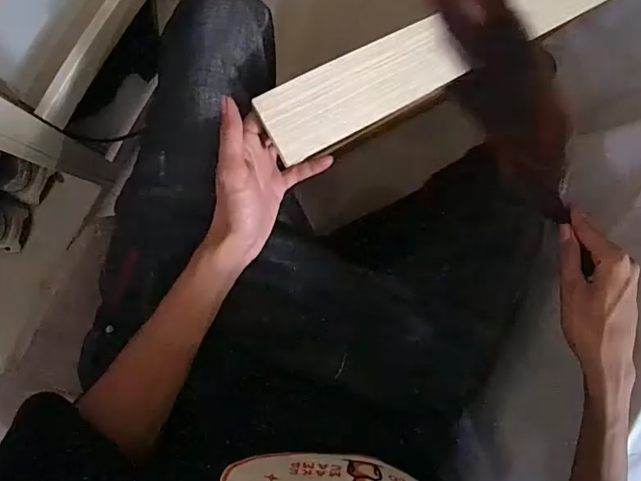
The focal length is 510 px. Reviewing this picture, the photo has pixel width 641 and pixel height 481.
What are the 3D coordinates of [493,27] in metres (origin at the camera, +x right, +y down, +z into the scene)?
(0.156, -0.184, 0.401)

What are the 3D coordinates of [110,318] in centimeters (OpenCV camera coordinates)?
(-18.8, 7.6, 42.8)

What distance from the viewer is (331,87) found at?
407 millimetres

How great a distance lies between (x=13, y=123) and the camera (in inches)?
15.69

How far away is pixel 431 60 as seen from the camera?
41.6 centimetres

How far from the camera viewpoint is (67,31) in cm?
49.7

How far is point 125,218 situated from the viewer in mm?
430

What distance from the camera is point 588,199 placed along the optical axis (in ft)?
1.84

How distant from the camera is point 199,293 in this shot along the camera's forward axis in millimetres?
379

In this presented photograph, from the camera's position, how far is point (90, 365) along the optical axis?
1.395 feet

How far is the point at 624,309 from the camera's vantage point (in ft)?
1.09

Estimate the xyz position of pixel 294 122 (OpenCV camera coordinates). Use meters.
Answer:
(-0.021, -0.096, 0.404)

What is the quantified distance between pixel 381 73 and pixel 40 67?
38.6cm
